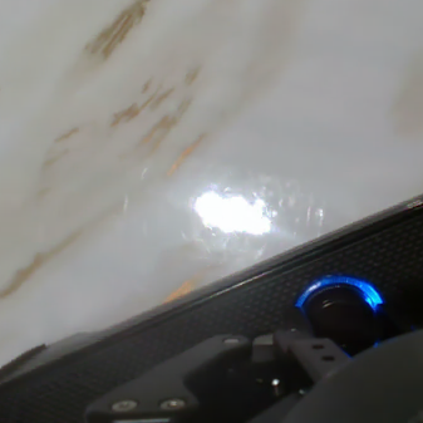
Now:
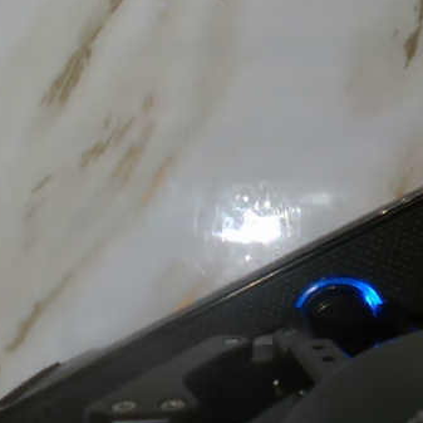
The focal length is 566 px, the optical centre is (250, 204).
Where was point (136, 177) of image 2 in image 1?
[164, 148]
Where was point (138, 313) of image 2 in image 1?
[140, 284]
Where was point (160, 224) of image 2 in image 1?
[179, 200]
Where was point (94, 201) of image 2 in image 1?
[117, 163]
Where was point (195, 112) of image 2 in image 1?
[237, 95]
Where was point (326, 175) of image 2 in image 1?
[356, 186]
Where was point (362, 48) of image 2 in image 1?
[417, 67]
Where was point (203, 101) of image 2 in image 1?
[248, 86]
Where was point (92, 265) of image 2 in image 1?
[102, 227]
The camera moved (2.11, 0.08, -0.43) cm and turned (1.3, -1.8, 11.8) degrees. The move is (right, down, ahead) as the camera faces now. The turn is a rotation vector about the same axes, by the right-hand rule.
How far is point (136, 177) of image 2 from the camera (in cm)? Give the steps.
Same point in image 1: (164, 148)
Lens distortion: small
Corrected for the turn = (164, 148) rotated by (-1.3, 1.8, -11.8) degrees = (174, 178)
Disparity in x = 174 - 136 = 38 px
Pixels from centre = 174 - 250 = -76 px
Depth = (focal length × move right - pixels from centre × move ahead) / disparity = (566 × 2.11 - (-76) × (-0.43)) / 38 = (1194.26 - 32.68) / 38 = 1161.58 / 38 = 30.6 cm
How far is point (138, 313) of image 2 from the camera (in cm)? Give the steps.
Same point in image 1: (140, 284)
Lens distortion: small
Corrected for the turn = (140, 284) rotated by (-1.3, 1.8, -11.8) degrees = (178, 316)
Disparity in x = 178 - 138 = 40 px
Pixels from centre = 178 - 250 = -72 px
Depth = (focal length × move right - pixels from centre × move ahead) / disparity = (566 × 2.11 - (-72) × (-0.43)) / 40 = (1194.26 - 30.96) / 40 = 1163.3 / 40 = 29.1 cm
